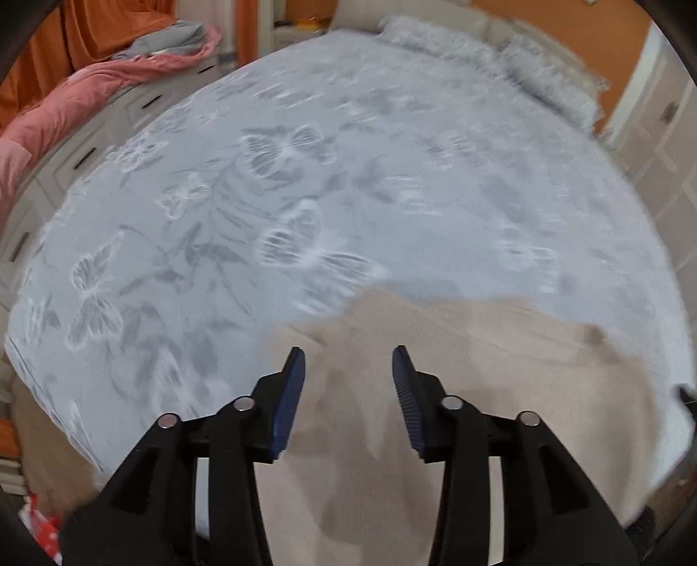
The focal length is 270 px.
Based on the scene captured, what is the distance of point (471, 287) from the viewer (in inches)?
9.79

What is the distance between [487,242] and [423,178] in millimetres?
118

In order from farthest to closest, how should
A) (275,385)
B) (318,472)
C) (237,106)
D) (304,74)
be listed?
(304,74)
(237,106)
(318,472)
(275,385)

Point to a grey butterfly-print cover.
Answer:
[349,174]

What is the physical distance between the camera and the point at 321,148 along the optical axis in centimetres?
32.8

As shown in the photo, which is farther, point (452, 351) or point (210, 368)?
point (452, 351)

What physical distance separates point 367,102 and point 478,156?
0.773 ft

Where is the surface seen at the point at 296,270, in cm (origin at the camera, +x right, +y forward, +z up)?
(-4.5, 23.2, 1.2)

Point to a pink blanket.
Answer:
(65, 109)

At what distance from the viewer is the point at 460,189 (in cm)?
32.8

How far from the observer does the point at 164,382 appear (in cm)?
16.7

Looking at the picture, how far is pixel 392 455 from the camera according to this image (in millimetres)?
167

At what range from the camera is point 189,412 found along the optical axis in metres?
0.16

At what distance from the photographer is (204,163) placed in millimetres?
291

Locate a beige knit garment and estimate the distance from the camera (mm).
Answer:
[501,383], 203 mm

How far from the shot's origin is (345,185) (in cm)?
29.5

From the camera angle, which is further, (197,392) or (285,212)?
(285,212)

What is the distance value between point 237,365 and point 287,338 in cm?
4.5

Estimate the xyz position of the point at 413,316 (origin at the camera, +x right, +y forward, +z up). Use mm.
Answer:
(57, 225, -28)

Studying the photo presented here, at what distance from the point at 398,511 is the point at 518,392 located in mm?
151
